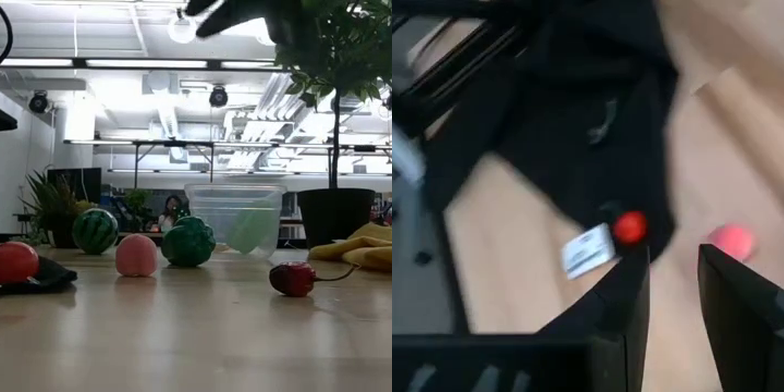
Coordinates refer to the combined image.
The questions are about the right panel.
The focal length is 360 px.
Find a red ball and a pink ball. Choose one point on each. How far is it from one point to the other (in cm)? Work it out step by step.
Red ball: pixel (630, 226), depth ≈ 31.1 cm
Pink ball: pixel (733, 238), depth ≈ 26.8 cm
Offset in the image plane ≈ 7.8 cm
Depth offset = 31.1 − 26.8 = 4.3 cm
Distance = √(offset in the image plane² + depth offset²) = √(7.8² + 4.3²) = 8.9 cm
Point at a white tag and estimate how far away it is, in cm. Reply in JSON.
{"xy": [584, 252], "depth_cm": 34.0}
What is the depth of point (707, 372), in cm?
27.1
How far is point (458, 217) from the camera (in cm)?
42.6
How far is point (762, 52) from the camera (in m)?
0.337
